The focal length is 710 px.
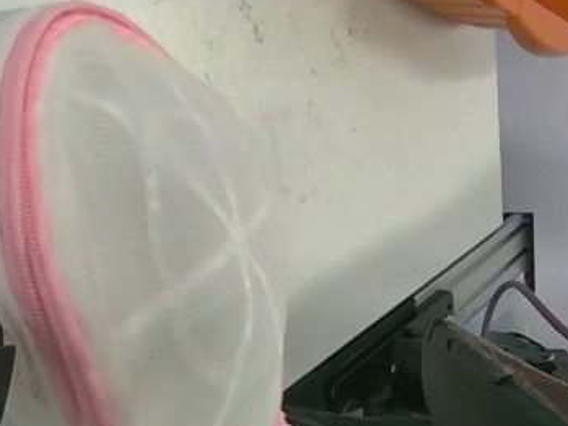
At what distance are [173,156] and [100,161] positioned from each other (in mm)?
24

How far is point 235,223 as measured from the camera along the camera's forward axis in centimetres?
20.4

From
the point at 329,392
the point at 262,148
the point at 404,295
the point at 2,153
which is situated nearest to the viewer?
the point at 2,153

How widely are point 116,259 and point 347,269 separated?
0.36 meters

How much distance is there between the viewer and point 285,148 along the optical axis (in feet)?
1.46

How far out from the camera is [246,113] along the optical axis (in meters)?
0.41

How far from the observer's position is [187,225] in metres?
0.19

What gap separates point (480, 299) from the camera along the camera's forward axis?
27.94 inches

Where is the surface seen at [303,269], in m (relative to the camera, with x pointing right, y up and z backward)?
(0.012, -0.038, -0.470)

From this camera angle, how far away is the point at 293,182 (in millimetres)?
455

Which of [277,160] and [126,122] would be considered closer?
[126,122]

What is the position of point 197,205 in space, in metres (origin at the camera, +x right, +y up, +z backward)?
(-0.024, 0.002, -0.190)

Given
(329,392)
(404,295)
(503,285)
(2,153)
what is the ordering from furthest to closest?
(503,285)
(404,295)
(329,392)
(2,153)

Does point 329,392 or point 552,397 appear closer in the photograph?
point 552,397

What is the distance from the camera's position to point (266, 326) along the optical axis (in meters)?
0.22

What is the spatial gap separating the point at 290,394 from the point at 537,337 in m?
0.44

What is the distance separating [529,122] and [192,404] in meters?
0.65

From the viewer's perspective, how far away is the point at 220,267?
198 mm

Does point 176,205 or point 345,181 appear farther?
point 345,181

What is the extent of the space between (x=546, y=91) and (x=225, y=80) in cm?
45.6

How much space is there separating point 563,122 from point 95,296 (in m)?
0.67

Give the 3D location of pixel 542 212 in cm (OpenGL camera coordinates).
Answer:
(27.6, 0.0, -77.5)

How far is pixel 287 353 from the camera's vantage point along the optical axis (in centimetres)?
46.1
